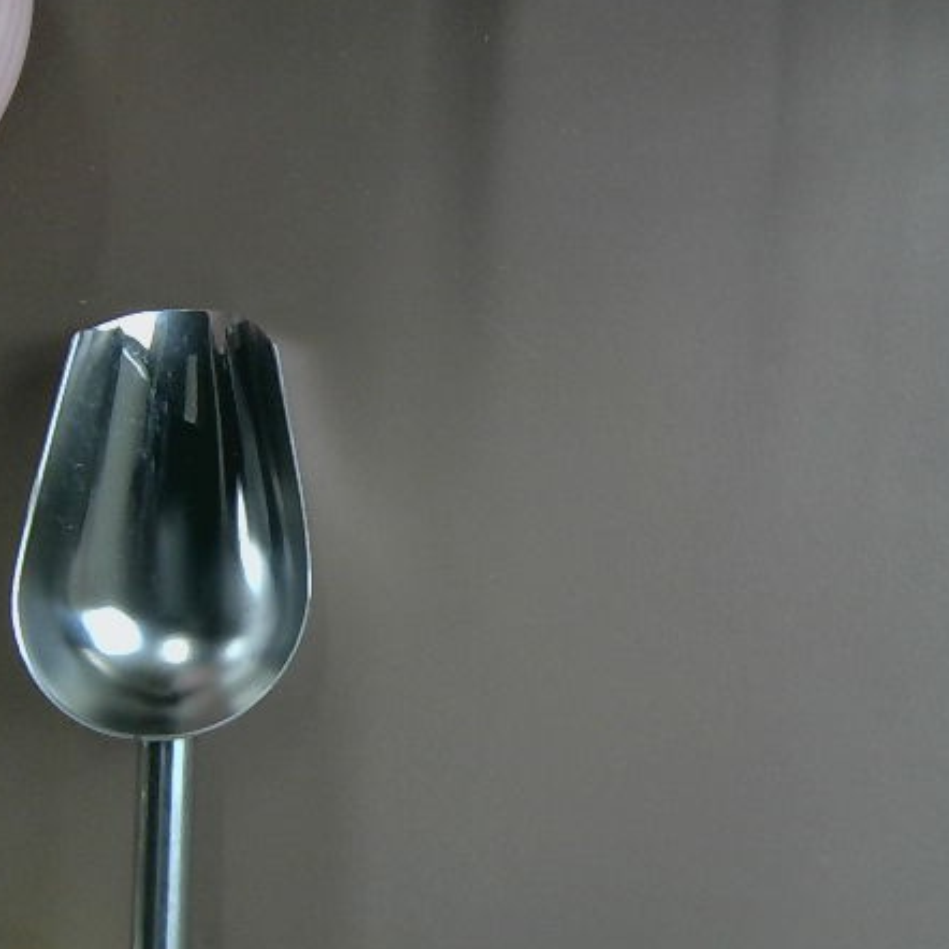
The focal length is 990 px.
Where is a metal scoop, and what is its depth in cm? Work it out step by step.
Pixel: (162, 531)
Edge pixels: (13, 629), (272, 688)
Span in the image = √((272 - 13)² + (688 - 629)²) = 266 px
Real span ≈ 8.7 cm
Distance = focal length · real span / span in the image = 990 · 8.7 / 266 = 32.4 cm
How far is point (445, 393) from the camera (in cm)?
36.8
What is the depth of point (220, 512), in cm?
34.8
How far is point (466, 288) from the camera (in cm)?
36.4
